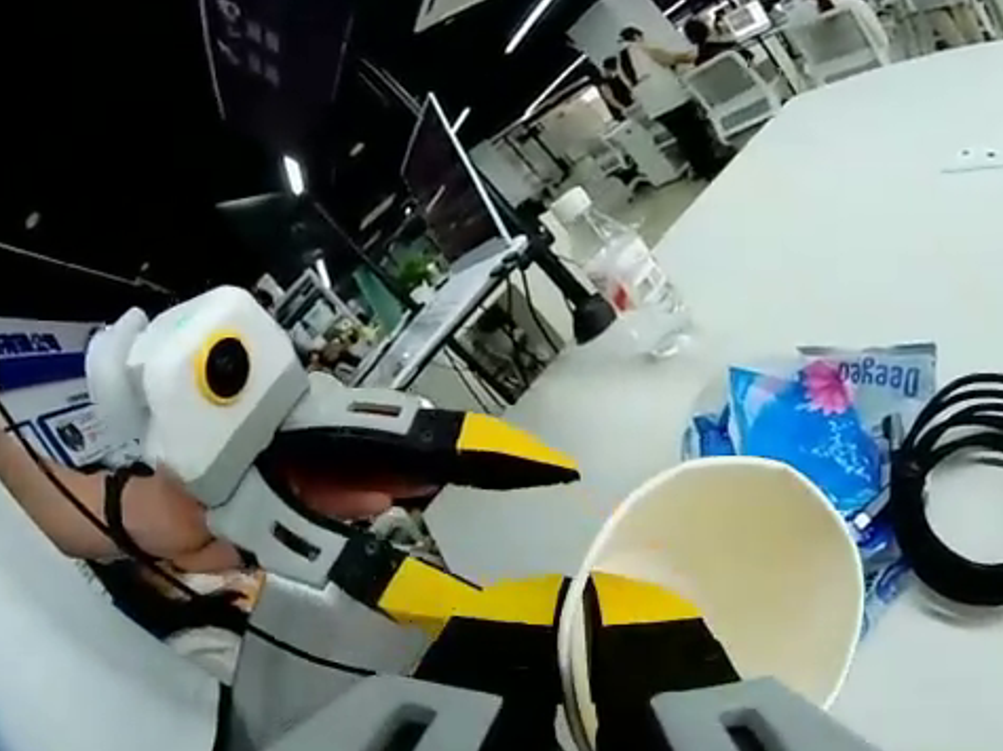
Question: Suppose a hand passes sideways just in front of the lens, blocking the white paper cup later than the black knob. From which side, right or left, did it enter?
Answer: left

Question: If the white paper cup were knocked straight sideways toward the closer of the photo's left and right edges, which edge would it head for, left or right?
Answer: right

Question: Which of the black knob or the bottle @ (617,262) could be slid left, as the camera sees it, without getting any closer to the other?
Answer: the black knob

